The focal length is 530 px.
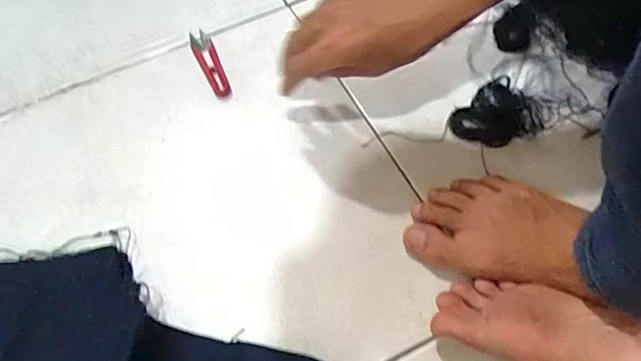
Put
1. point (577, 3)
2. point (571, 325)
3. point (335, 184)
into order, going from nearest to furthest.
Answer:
point (571, 325) < point (335, 184) < point (577, 3)

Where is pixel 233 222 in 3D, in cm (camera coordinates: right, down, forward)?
(-7.9, 3.8, 48.1)

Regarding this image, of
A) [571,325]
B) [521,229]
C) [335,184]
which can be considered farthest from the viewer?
[335,184]

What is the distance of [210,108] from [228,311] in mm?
211

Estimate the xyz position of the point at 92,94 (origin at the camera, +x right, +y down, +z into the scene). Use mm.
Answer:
(-236, -89, 547)

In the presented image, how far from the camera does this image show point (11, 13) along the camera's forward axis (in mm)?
770

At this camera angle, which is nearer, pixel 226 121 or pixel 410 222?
pixel 410 222

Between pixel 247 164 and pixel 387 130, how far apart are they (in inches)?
5.50

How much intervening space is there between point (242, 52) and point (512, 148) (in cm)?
29.8

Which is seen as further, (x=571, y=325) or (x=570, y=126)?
(x=570, y=126)

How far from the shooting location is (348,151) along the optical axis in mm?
502

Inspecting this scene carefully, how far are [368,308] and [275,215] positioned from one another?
118 mm

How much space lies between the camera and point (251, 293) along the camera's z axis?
17.30 inches

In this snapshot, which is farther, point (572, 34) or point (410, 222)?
point (572, 34)

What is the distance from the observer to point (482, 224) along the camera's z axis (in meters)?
0.43

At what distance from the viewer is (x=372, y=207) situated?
472mm

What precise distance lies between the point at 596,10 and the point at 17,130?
60.3 cm

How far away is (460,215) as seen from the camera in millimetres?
444

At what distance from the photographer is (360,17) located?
386mm

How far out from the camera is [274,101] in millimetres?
534

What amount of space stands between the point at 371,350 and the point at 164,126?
11.60 inches

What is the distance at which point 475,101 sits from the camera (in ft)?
1.65

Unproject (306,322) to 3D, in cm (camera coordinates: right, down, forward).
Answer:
(-1.1, 11.4, 42.4)
